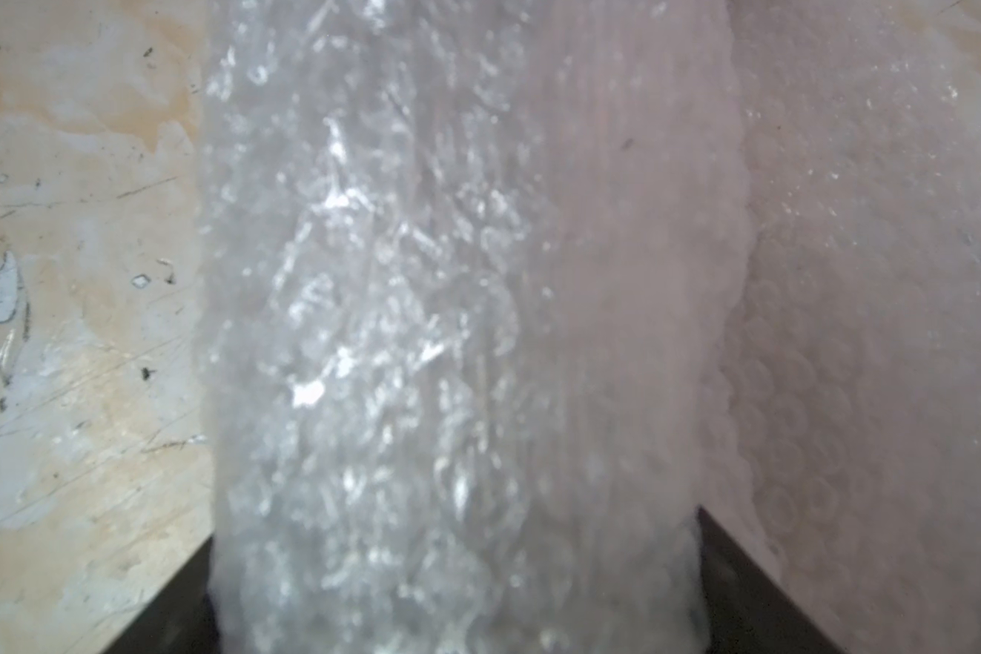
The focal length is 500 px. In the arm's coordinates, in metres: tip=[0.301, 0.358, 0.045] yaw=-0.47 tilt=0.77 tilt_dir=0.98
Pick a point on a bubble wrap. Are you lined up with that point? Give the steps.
Bubble wrap: pixel (936, 531)
Spot straight below the gripper: (446, 509)
Offset right in the image ≈ 0.134 m
Offset up in the image ≈ -0.006 m
Image right, in the arm's axes = (cos(yaw), sin(yaw)) = (cos(-0.47), sin(-0.47)) = (0.892, -0.453)
Image up, in the arm's axes = (-sin(yaw), cos(yaw)) = (0.453, 0.892)
Move = offset right * image right + offset up * image up = 0.134 * (0.892, -0.453) + (-0.006) * (0.453, 0.892) = (0.117, -0.066) m
Target = tip + move = (0.301, 0.358) + (0.117, -0.066) = (0.418, 0.292) m
Distance to move = sqrt(0.117^2 + (-0.066)^2) = 0.134 m
Lined up (within 0.02 m)? 0.134 >= 0.02, so no
